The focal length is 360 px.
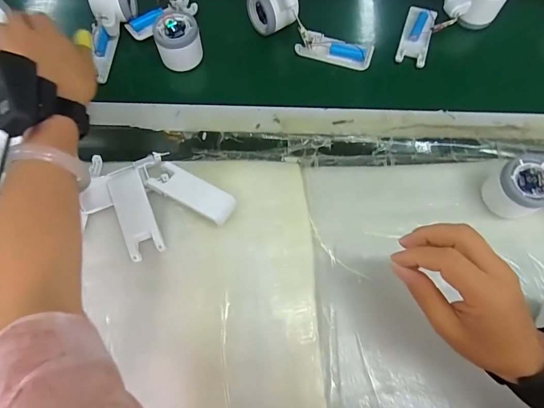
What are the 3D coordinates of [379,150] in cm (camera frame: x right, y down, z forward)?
(13.5, -6.7, 46.4)

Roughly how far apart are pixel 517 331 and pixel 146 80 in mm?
536

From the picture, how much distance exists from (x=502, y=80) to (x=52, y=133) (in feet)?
2.227

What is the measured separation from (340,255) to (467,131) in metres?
0.233

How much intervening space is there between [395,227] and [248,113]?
9.27 inches

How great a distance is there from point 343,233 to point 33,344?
312 mm

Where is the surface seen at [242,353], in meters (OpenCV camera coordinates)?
(-0.030, 0.152, 0.359)

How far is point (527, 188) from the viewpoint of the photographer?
38.9cm

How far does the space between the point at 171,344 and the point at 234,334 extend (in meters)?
0.065

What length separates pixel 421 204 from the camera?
0.436m

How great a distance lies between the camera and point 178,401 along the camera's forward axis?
13.02 inches

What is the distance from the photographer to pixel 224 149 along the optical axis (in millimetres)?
460

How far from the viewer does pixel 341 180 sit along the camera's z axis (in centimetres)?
44.2

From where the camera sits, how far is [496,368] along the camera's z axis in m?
0.273

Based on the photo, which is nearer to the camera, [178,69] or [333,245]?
[333,245]

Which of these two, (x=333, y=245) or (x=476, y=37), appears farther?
(x=476, y=37)

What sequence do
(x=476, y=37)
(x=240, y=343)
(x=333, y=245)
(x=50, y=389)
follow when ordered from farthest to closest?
(x=476, y=37), (x=333, y=245), (x=240, y=343), (x=50, y=389)

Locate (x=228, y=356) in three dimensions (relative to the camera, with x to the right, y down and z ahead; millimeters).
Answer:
(-44, 154, 357)

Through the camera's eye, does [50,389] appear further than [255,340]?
No

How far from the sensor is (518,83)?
0.618 m

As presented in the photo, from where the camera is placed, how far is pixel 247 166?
1.429 feet

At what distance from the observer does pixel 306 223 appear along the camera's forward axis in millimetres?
416

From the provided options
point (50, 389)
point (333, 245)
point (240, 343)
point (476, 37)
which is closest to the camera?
point (50, 389)
